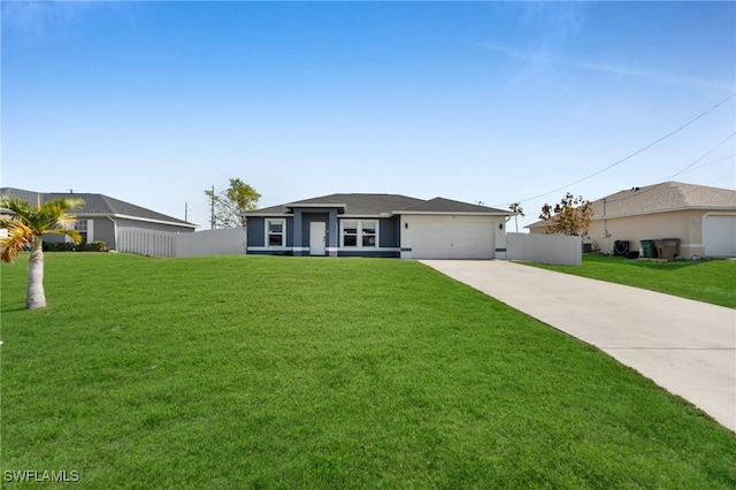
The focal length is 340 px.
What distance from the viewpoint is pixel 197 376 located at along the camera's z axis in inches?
169

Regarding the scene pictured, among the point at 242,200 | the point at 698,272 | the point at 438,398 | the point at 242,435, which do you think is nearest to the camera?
the point at 242,435

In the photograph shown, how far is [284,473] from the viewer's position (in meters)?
2.64

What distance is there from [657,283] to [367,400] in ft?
45.0

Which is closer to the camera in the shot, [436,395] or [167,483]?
[167,483]

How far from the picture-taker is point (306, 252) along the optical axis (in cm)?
2075

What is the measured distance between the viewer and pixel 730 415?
3.56 metres

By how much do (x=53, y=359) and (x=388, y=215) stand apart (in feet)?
57.8

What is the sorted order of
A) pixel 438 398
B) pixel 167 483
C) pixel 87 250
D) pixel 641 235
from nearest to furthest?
pixel 167 483 < pixel 438 398 < pixel 87 250 < pixel 641 235

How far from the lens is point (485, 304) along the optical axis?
26.1 feet

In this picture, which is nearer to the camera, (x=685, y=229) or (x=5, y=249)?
(x=5, y=249)

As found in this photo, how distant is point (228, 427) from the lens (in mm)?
3230

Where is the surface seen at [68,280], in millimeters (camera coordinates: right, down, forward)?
(-8886, 1040, 9945)

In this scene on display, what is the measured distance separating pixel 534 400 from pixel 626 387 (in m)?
1.35

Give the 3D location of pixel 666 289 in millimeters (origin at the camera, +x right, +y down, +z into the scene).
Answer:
(9999, 1483, 11234)

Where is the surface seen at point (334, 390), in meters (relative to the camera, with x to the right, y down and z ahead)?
(-0.40, 1.70, 3.93)

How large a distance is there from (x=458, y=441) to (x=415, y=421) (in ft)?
1.51

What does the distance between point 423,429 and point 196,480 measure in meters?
1.96

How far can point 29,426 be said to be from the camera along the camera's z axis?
10.9 ft

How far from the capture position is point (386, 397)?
377 centimetres

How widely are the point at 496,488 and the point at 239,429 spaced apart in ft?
7.51

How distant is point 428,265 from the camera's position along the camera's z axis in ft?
50.7

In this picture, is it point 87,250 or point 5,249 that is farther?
point 87,250
